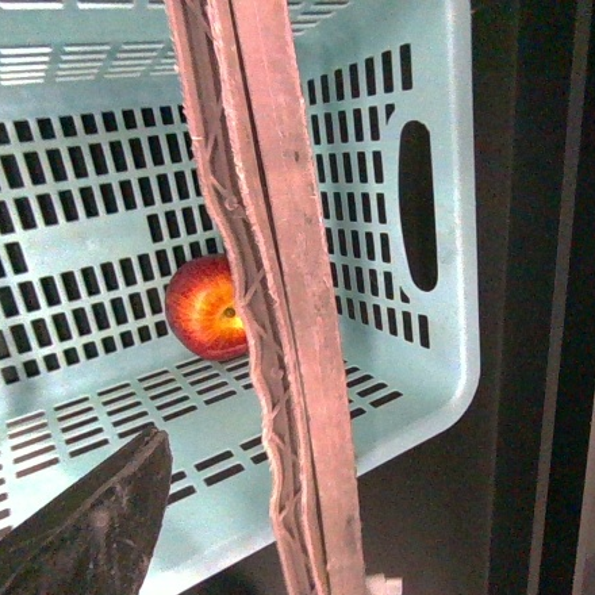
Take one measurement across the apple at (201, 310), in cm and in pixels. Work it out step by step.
True span ≈ 7.6 cm
Opposite edges: (190, 261), (214, 360)
Apparent span = √((214 − 190)² + (360 − 261)²) = 102 px
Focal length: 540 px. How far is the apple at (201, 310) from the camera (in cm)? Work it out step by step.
Distance = focal length × true span / apparent span = 540 × 7.6 / 102 = 40.2 cm
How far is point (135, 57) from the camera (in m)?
0.325
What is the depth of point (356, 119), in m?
0.368
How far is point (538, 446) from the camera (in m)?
0.688
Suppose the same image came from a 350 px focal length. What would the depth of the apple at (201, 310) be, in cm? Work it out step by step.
Distance = focal length × true span / apparent span = 350 × 7.6 / 102 = 26.1 cm
